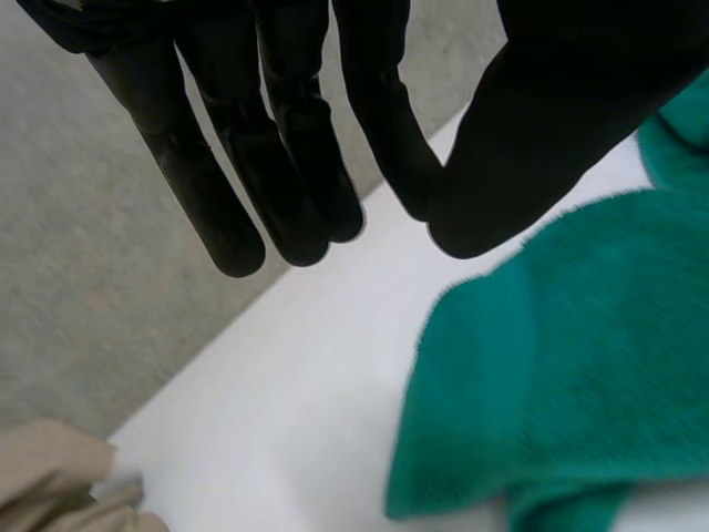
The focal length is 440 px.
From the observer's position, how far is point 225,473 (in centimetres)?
38.6

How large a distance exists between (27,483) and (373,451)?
276 mm

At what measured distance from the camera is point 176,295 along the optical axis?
64.5 centimetres

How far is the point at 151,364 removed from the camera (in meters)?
0.643

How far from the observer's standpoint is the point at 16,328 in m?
0.557

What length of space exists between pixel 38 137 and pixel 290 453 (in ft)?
1.645

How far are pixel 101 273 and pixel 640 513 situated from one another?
0.633m

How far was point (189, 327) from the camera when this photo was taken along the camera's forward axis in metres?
0.661

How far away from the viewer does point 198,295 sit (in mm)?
661

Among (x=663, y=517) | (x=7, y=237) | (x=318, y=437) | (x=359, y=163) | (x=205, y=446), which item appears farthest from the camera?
(x=359, y=163)

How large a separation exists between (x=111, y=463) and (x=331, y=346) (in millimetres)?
231

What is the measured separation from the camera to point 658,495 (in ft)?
0.626

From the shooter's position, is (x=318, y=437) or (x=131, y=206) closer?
(x=318, y=437)

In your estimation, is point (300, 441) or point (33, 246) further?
point (33, 246)

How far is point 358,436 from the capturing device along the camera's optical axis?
33.9cm

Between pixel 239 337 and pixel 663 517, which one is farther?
pixel 239 337

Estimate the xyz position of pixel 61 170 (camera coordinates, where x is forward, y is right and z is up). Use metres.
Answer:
(0.556, -0.380, 0.129)

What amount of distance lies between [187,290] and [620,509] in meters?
0.595

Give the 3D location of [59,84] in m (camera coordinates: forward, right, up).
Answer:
(0.541, -0.372, 0.233)

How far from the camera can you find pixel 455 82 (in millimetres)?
837

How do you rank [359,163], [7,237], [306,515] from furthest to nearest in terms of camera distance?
[359,163] > [7,237] > [306,515]

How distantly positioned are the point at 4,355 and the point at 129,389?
15.7 cm

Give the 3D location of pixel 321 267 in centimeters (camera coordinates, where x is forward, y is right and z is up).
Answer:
(63.7, -4.9, 0.3)
